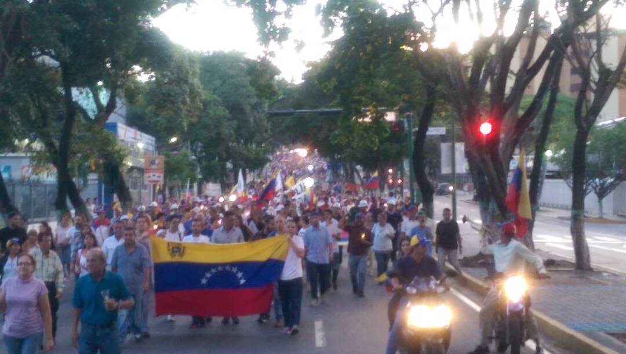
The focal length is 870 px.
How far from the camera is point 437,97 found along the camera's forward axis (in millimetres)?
23391

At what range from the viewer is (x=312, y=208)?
25.5 m

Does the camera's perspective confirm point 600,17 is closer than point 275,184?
Yes

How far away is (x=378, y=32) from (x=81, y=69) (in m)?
7.75

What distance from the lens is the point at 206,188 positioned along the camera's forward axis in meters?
46.7

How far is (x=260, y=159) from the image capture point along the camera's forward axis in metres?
58.9

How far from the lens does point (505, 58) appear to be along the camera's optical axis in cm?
1861

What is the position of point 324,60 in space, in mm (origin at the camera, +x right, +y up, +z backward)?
(291, 3006, -22484)

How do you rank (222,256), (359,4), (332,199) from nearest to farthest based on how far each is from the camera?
(222,256) → (359,4) → (332,199)

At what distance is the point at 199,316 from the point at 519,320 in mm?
4880

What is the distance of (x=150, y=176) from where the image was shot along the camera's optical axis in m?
28.6

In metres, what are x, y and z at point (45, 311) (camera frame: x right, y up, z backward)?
(-2.49, -1.25, -8.13)

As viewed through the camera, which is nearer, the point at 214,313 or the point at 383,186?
the point at 214,313

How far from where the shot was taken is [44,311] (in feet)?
26.7

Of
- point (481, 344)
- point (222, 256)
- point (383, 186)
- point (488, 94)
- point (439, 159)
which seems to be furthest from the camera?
point (439, 159)

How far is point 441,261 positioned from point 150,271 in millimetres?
8329

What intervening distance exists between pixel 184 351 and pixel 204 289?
4.97ft

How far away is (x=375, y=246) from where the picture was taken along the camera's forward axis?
18.4 meters

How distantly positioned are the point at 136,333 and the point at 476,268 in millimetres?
11726

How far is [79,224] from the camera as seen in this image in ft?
59.1

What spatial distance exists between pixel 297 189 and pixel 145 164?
254 inches

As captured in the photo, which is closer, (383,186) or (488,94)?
(488,94)

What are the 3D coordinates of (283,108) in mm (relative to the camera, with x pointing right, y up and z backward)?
(-1476, 3396, -43188)
